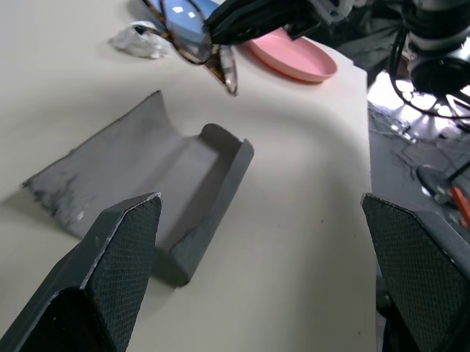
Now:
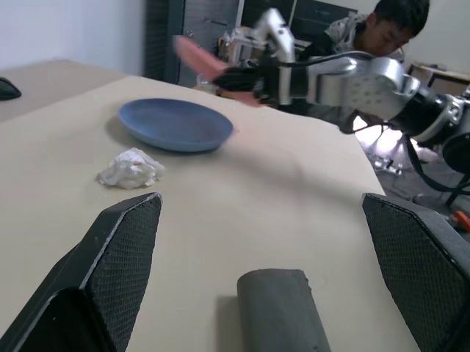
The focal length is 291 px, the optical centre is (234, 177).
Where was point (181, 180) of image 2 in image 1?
[184, 62]
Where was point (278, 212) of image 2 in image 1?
[262, 106]
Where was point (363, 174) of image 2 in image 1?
[355, 103]
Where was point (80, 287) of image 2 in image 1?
on the gripper
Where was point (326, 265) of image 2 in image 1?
[287, 149]
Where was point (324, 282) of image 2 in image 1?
[280, 159]
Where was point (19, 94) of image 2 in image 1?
out of view
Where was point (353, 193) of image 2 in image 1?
[338, 112]
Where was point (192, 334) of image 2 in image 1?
[161, 156]
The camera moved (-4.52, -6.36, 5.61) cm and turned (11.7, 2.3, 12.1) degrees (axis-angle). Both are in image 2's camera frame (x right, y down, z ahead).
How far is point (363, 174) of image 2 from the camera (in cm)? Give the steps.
In image 1: (355, 103)
Lens distortion: small
Without the rotation = (355, 103) rotated by (-11.7, -2.3, -12.1) degrees = (326, 143)
Disparity in x = 326 - 363 = -37 px
Pixels from centre = 326 - 234 = 92 px
Depth = (focal length × move right - pixels from centre × move ahead) / disparity = (291 × (-4.52) - 92 × 5.61) / (-37) = (-1315.32 - 516.12) / (-37) = -1831.44 / (-37) = 49.5 cm
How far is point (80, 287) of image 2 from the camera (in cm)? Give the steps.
In image 1: it moves with the camera, so can't triangulate
Estimated depth ≈ 5.5 cm
